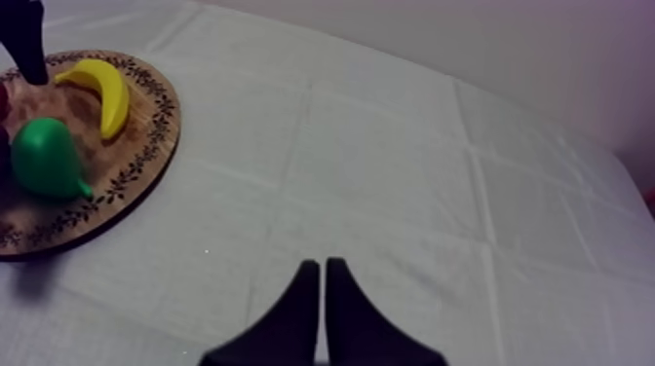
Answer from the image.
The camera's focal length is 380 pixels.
Query: How much distance separates the camera from the surface at (89, 189)?
Result: 10.9 in
Query: How much distance separates the camera from the surface at (598, 103)?
Result: 22.9 in
Query: In this picture, how far from the camera is the surface at (368, 253)?
Result: 12.7 in
Query: How far is the surface at (174, 24) from where the picture was taken?
Result: 20.0 in
